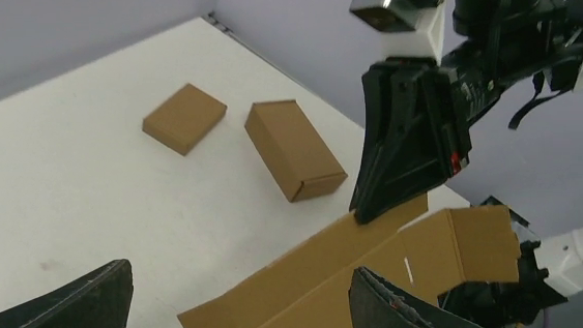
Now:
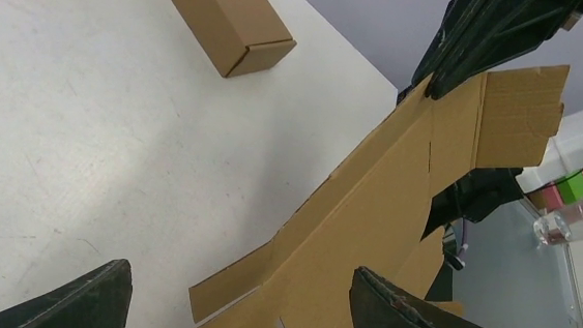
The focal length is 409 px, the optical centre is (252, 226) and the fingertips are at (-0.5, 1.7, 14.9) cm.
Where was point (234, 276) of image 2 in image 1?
[214, 318]
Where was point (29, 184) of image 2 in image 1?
[147, 271]
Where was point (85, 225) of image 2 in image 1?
[174, 297]
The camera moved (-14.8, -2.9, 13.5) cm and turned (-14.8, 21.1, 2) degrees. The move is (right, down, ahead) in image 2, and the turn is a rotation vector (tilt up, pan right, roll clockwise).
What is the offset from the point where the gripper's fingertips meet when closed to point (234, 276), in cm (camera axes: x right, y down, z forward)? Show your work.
In image 1: (214, 318)
Lens distortion: small
Corrected for the turn = (214, 318) rotated by (14.8, -21.1, -2) degrees = (53, 218)
Shift in x = 53 − 234 = -181 px
Pixels from centre = 53 − 252 = -199 px
Depth = (focal length × move right − pixels from centre × move ahead) ÷ shift = (409 × (-14.8) − (-199) × 13.5) ÷ (-181) = (-6053.2 − (-2686.5)) ÷ (-181) = -3366.7 ÷ (-181) = 18.6 cm
Right of the camera = (x − centre x) × depth ÷ focal length = (234 − 252) × 18.6 ÷ 409 = -0.8 cm
Down from the camera = (y − centre y) × depth ÷ focal length = (276 − 226) × 18.6 ÷ 409 = 2.3 cm
From the fingertips = (right, down, depth) − fingertips = (-0.8, 2.3, 18.6) − (-0.5, 1.7, 14.9) = (-0.3, 0.6, 3.7) cm
Between the fingers? no
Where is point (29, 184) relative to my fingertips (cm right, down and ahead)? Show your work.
In image 1: (147, 271)
Lens distortion: small
Corrected for the turn = (147, 271) rotated by (14.8, -21.1, -2) degrees = (-41, 169)
Shift in x = -41 − 29 = -70 px
Pixels from centre = -41 − 252 = -293 px
Depth = (focal length × move right − pixels from centre × move ahead) ÷ shift = (409 × (-14.8) − (-293) × 13.5) ÷ (-70) = (-6053.2 − (-3955.5)) ÷ (-70) = -2097.7 ÷ (-70) = 30.0 cm
Right of the camera ≈ -16.6 cm
Down from the camera ≈ -3.1 cm
From the fingertips = (right, down, depth) − fingertips = (-16.6, -3.1, 30.0) − (-0.5, 1.7, 14.9) = (-16.1, -4.8, 15.1) cm
Between the fingers? no
